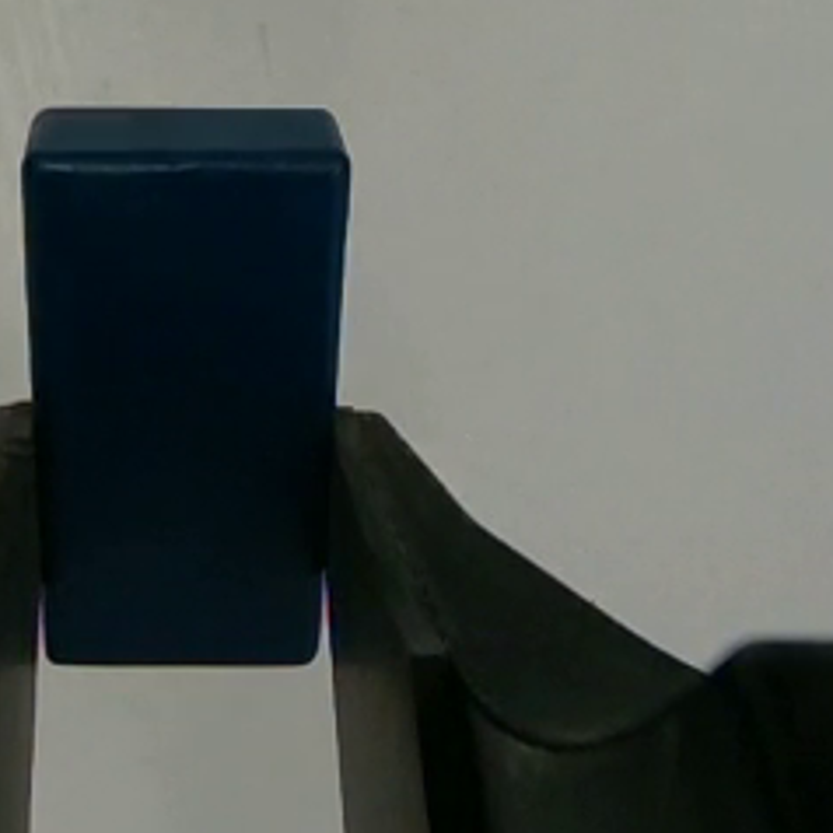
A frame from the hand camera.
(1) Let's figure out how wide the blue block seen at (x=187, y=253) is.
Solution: 2.9 cm
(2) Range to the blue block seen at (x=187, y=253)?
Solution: 12.7 cm
